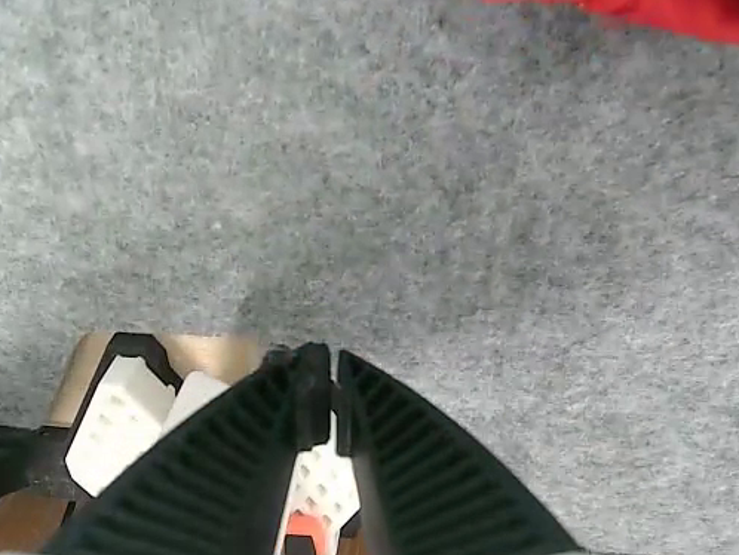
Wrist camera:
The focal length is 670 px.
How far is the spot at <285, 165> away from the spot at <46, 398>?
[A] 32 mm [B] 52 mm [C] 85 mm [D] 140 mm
D
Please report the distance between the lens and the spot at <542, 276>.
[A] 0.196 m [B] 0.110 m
A
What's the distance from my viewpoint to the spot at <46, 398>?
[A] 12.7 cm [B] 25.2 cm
B
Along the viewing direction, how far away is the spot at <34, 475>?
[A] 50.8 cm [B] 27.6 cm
B
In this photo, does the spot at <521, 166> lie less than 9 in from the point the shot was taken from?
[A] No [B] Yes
B
